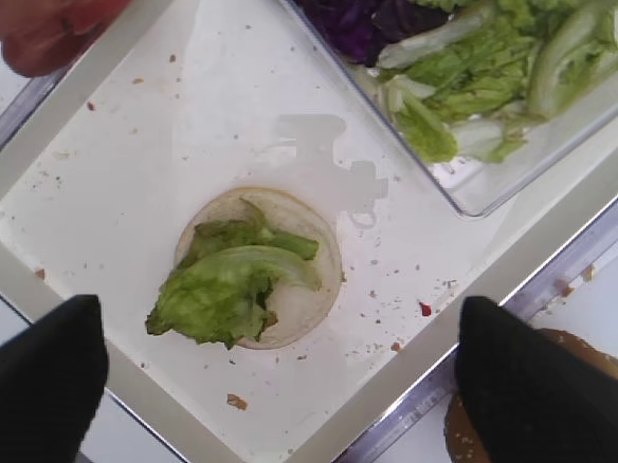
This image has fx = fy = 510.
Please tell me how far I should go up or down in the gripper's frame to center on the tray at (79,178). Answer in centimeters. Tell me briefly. Go 2.9 cm down.
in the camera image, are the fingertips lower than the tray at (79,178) Yes.
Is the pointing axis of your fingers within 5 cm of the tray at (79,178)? No.
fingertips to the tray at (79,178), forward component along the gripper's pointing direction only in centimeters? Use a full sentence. For the fingertips to be even with the tray at (79,178), the arm must advance 18.6 cm.
